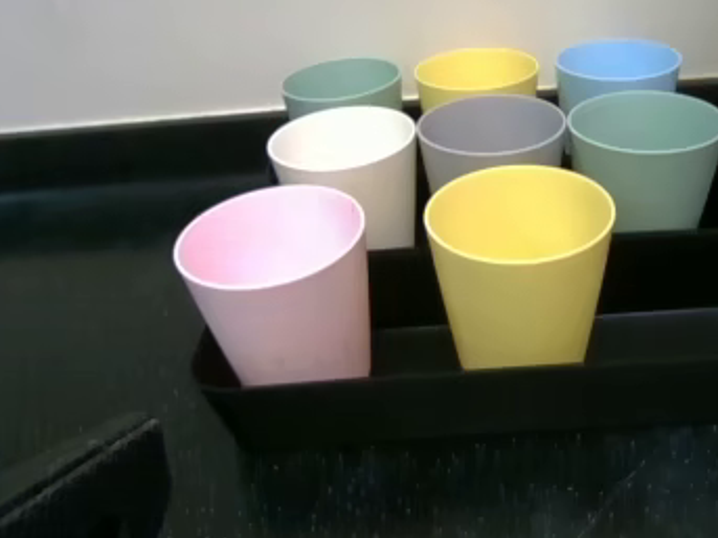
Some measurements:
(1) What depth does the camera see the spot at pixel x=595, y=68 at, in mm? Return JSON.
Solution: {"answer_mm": 431}
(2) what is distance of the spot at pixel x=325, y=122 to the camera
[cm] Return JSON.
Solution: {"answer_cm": 39.8}
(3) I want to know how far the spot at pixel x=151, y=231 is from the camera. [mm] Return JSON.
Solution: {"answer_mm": 510}
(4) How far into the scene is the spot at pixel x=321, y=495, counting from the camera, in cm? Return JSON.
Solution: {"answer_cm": 28.6}
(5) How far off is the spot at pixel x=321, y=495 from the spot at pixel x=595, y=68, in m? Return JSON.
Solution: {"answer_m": 0.319}
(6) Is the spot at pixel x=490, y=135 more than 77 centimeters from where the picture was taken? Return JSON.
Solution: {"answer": false}
